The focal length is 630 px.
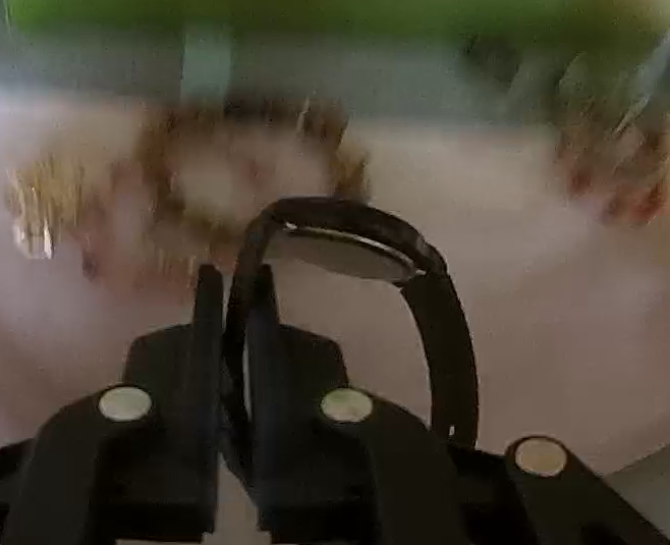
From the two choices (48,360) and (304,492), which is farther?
(48,360)

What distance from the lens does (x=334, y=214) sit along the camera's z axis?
4.87 inches

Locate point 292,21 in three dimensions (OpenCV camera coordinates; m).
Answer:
(-0.013, -0.082, 0.195)

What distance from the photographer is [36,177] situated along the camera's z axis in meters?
0.16

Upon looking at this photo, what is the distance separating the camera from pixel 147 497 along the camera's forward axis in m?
0.07

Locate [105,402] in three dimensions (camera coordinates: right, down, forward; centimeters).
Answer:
(-2.9, 1.8, 7.8)

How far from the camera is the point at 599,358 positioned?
0.692 ft

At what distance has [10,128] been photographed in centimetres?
16.1

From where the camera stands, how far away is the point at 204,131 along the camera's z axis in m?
0.18

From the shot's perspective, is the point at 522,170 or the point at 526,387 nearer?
the point at 526,387

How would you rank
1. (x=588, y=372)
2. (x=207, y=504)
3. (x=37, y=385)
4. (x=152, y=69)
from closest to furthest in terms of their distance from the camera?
(x=207, y=504) < (x=37, y=385) < (x=152, y=69) < (x=588, y=372)

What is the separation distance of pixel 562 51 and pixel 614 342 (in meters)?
0.12

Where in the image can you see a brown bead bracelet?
(250, 159)

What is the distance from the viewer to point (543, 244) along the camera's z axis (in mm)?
216

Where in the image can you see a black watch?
(360, 256)

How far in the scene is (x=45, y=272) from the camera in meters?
0.16

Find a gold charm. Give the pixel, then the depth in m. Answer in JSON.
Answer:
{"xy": [47, 189], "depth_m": 0.161}

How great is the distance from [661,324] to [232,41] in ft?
0.64

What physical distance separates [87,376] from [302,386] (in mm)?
88

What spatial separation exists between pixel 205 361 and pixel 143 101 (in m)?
0.12
